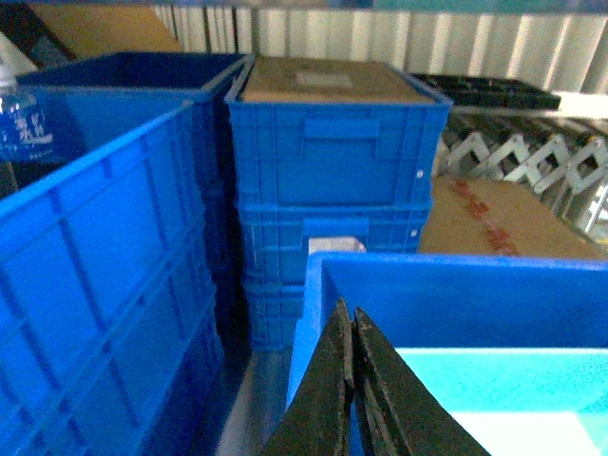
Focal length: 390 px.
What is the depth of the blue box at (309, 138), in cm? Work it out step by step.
Real size ≈ 29.4 cm
Opposite edges: (234, 137), (437, 141)
Size in the image = sqrt((437 - 234)^2 + (141 - 137)^2) = 203 px
Depth = focal length * real size / size in the image = 390 * 29.4 / 203 = 56.5 cm
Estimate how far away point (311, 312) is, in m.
0.357
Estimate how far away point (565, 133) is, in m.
1.056
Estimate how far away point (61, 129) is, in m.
0.516
